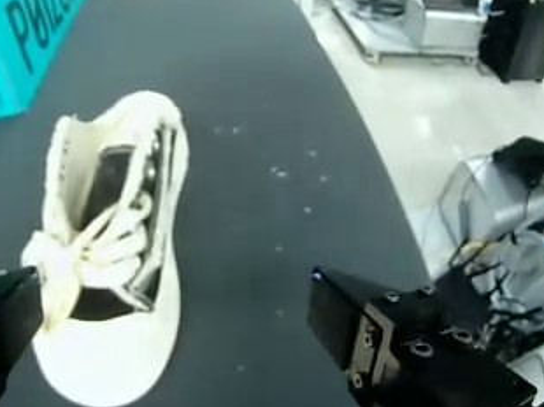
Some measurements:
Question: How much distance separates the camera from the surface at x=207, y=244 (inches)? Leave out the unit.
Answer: 11.2

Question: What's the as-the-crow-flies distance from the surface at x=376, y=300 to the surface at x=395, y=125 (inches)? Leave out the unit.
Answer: 61.9

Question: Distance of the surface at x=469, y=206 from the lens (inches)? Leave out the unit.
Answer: 36.9

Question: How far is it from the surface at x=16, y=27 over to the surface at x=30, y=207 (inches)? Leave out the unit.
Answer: 9.8

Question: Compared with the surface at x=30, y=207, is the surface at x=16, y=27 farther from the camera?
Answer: Yes.

